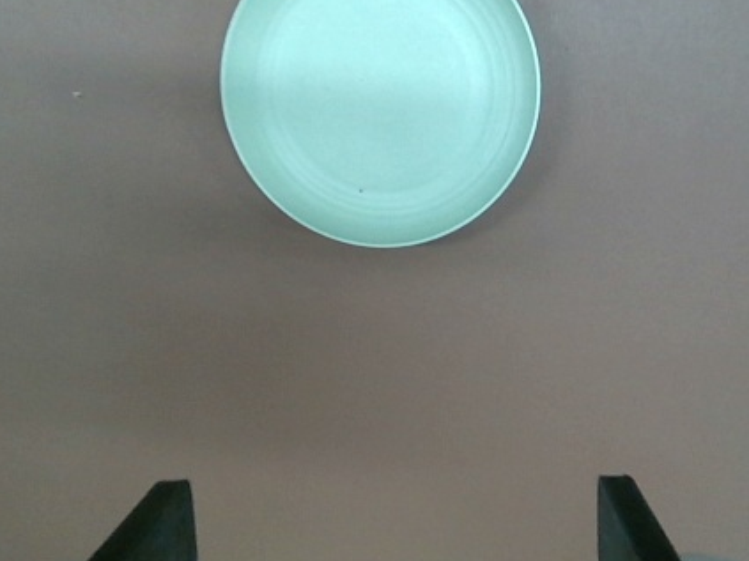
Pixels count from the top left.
The side of the gripper that the green plate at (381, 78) is on is the left.
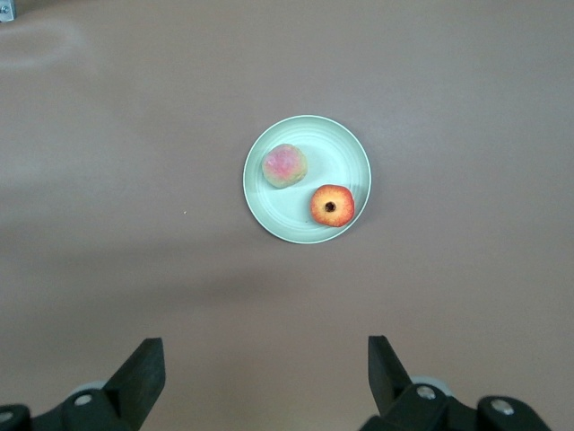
The side of the gripper that the pomegranate-like fruit at (331, 205) is on is the right.
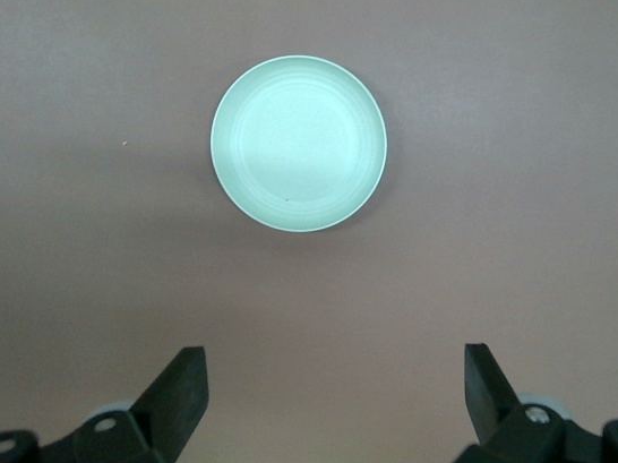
The side of the gripper that the green plate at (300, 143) is on is the left.
